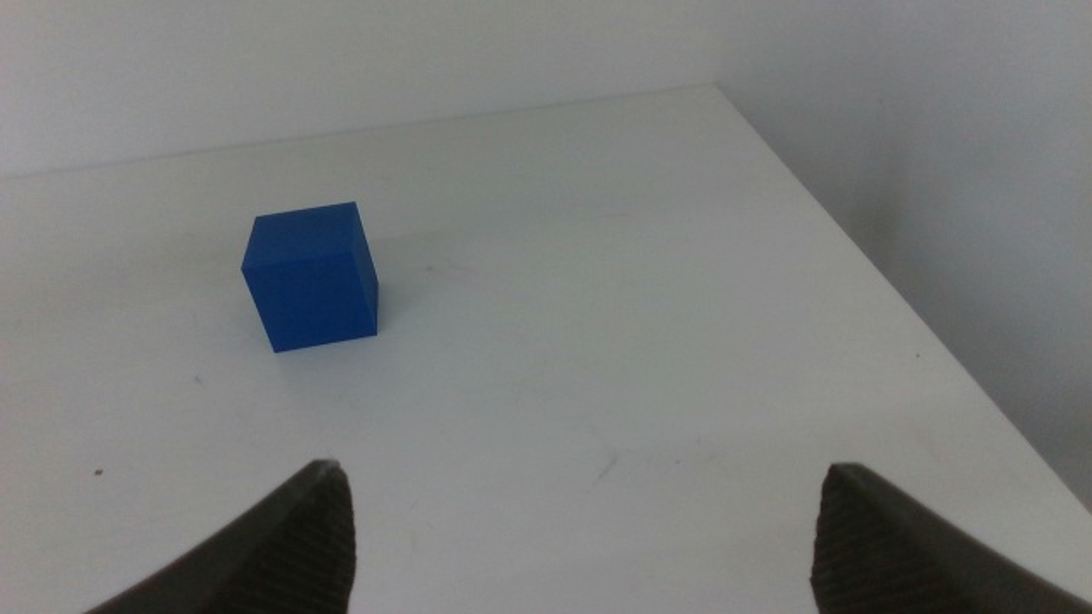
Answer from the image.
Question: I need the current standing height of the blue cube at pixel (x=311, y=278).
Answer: roughly 53 millimetres

